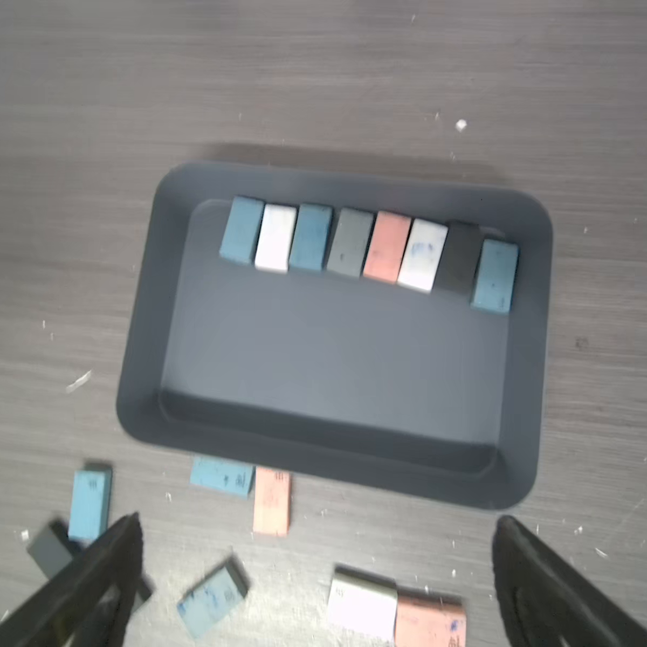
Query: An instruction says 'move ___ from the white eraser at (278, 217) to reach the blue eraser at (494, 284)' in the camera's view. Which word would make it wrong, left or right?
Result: left
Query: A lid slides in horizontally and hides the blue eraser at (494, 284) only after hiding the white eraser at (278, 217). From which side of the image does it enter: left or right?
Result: left
